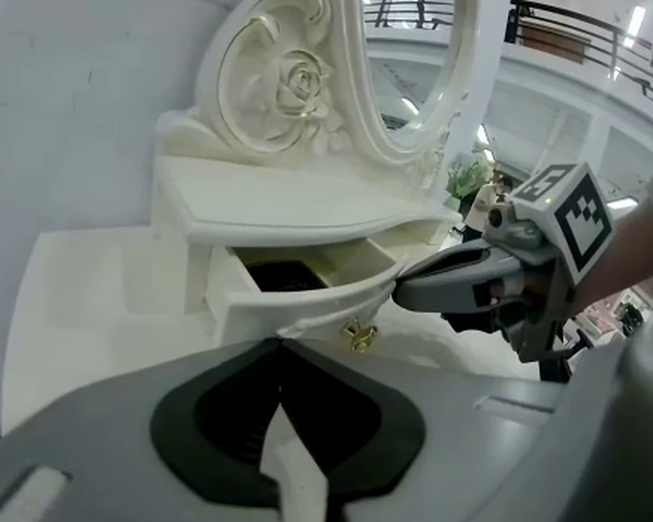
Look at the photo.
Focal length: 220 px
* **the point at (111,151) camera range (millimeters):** 139
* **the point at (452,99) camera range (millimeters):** 478
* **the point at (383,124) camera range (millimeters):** 318
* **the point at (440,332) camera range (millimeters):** 264
